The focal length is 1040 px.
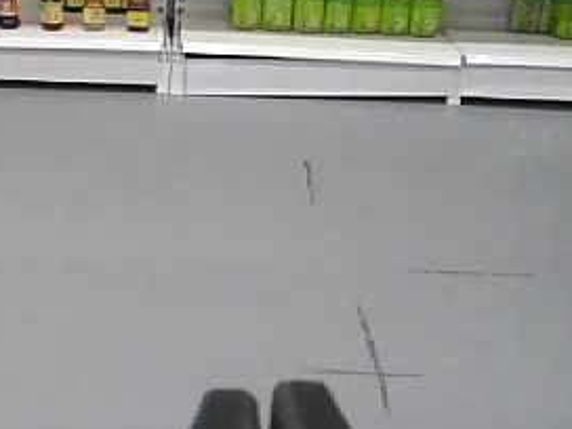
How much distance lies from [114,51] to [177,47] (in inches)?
7.77

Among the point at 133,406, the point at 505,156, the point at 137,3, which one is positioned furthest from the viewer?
the point at 137,3

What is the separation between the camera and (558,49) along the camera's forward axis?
11.322 feet

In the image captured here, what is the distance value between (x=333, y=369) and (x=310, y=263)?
405 millimetres

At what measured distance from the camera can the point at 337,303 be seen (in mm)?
2082

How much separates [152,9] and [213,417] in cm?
346.4

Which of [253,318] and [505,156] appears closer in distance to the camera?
[253,318]

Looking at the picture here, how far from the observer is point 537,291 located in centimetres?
219.7

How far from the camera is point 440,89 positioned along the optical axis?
3.320 m

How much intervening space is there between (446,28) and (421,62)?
382mm

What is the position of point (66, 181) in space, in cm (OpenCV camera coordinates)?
(-53.8, -7.9, 252.8)

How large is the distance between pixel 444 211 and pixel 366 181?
0.777 feet

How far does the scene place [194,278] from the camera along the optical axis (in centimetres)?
212.9

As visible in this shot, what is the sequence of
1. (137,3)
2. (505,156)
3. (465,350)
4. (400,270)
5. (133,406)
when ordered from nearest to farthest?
(133,406) → (465,350) → (400,270) → (505,156) → (137,3)

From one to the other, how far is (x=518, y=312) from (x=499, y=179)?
71.8 cm

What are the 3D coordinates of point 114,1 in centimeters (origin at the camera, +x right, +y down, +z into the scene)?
(-55.1, -68.5, 331.6)

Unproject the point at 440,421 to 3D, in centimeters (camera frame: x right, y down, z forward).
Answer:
(25.5, 34.4, 173.9)

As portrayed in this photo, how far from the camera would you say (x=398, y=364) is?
6.198 feet

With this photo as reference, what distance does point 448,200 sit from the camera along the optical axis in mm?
2613

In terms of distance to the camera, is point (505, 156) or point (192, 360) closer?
point (192, 360)

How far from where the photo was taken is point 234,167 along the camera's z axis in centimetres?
269.9

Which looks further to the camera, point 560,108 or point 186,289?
point 560,108

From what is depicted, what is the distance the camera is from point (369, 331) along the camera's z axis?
1994 millimetres
